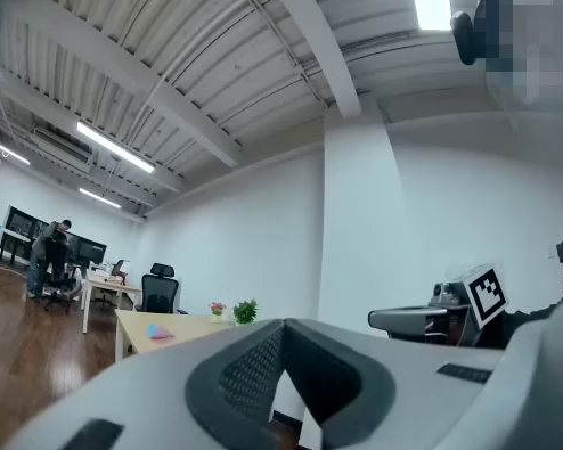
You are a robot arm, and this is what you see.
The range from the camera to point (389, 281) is 1.12 m.
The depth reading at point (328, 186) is 1.76 m.
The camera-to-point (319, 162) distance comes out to 2.38 m.
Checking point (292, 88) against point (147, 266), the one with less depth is point (292, 88).
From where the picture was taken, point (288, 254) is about 2.10 m away.
